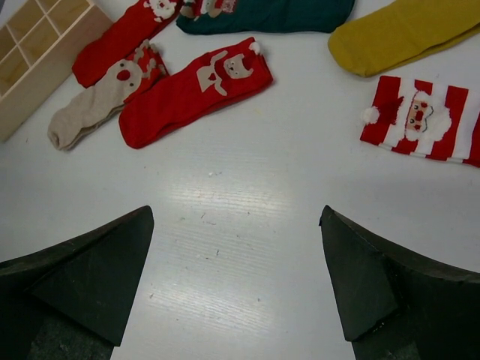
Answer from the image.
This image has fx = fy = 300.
[request] what depth is the compartmented pale wooden tray at
In cm, please. Answer in a sentence.
[reply] Seen from the camera, the compartmented pale wooden tray lies at a depth of 53.2 cm.
[request] What distance separates the compartmented pale wooden tray at pixel (42,39) from the tightly red fabric sock at pixel (227,75) (cm)? Answer in a sentence.
[reply] In the real scene, the compartmented pale wooden tray at pixel (42,39) and the tightly red fabric sock at pixel (227,75) are separated by 38.8 cm, point to point.
[request] I'd like the distance from the camera to the tightly red fabric sock at pixel (227,75). In cm, please. Answer in a sentence.
[reply] From the viewpoint of this photo, the tightly red fabric sock at pixel (227,75) is 40.2 cm away.
